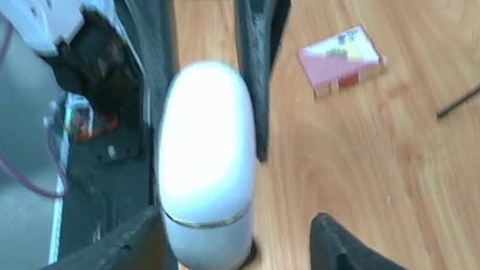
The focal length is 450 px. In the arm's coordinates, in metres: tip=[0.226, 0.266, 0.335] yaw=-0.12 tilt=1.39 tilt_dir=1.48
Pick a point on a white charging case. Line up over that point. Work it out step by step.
White charging case: at (208, 128)
Where the gripper would land: (236, 219)
Error right in the image ≈ 0.007 m, ignoring height (the point only appears left of the landing spot because of the viewpoint)
Error up in the image ≈ -0.001 m
Image right, in the arm's axes = (cos(yaw), sin(yaw)) = (cos(-0.12), sin(-0.12)) = (0.993, -0.120)
Image up, in the arm's axes = (-sin(yaw), cos(yaw)) = (0.120, 0.993)
Move = error right · image right + error up · image up = 0.007 · (0.993, -0.120) + (-0.001) · (0.120, 0.993) = (0.007, -0.002) m
Goal = tip + move = (0.226, 0.266) + (0.007, -0.002) = (0.233, 0.264) m
Length of the move = √(0.007² + (-0.002)²) = 0.007 m
Already lined up (within 0.02 m)? 0.007 < 0.02, so yes
